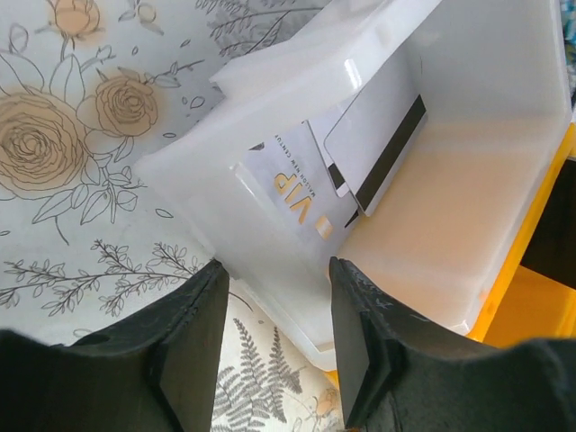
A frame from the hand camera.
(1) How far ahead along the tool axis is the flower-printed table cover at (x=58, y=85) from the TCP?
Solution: Approximately 6.0 centimetres.
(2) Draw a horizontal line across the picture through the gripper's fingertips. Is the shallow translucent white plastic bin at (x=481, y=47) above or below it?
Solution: Above.
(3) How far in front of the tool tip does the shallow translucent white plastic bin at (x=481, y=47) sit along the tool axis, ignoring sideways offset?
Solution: Approximately 11.3 centimetres.
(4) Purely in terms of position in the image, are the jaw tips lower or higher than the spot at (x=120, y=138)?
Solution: Lower.
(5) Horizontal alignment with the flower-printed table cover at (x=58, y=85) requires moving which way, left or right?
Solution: Left.
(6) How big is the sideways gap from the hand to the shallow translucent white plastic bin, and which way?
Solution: 10.3 centimetres right.
